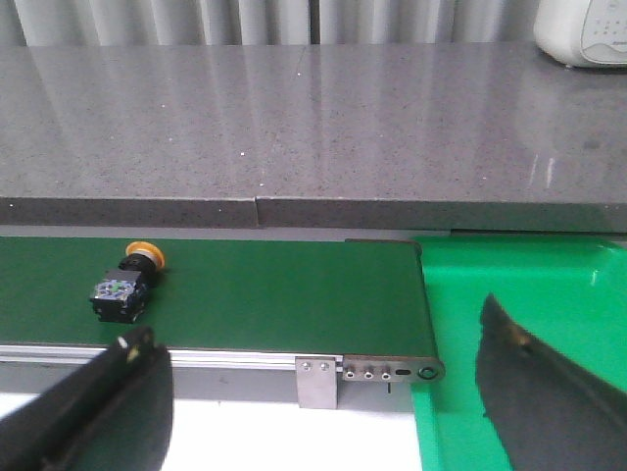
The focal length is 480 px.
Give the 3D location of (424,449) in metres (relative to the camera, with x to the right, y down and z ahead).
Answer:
(0.087, 0.171, 0.369)

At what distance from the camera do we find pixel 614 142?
0.62 meters

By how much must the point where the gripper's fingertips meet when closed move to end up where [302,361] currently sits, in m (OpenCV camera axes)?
(-0.009, 0.080, 0.276)

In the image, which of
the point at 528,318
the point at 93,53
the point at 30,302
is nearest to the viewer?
the point at 30,302

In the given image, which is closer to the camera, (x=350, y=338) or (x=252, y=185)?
(x=350, y=338)

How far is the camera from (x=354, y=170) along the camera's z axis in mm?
589

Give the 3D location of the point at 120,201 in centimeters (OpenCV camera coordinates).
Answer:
(-21.6, -2.6, 55.5)

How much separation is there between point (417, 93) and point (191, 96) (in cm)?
37.3

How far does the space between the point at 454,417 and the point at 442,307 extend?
133mm

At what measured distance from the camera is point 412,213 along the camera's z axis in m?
0.54

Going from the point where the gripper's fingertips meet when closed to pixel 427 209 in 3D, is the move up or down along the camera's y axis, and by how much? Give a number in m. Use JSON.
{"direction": "up", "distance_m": 0.048}

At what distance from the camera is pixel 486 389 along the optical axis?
0.11m

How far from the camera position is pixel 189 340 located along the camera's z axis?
409 mm

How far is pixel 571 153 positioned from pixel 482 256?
182mm

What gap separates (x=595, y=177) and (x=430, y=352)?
0.32 m

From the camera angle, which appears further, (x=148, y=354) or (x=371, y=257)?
(x=371, y=257)

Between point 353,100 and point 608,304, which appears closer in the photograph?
point 608,304

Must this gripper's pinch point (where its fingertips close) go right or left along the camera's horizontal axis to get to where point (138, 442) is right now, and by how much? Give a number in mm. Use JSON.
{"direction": "left", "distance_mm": 38}

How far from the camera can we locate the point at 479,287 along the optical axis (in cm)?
54.9

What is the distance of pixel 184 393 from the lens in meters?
0.45

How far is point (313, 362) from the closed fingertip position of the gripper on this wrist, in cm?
28.8

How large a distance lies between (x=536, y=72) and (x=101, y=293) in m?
0.79

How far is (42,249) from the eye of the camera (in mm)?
513

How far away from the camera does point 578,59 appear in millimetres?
829

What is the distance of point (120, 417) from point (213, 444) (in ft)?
1.15

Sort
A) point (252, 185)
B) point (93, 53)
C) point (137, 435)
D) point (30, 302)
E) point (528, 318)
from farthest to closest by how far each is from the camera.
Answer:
point (93, 53), point (252, 185), point (528, 318), point (30, 302), point (137, 435)

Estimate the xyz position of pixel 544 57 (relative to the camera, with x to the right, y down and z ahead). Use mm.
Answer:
(443, -315, 922)
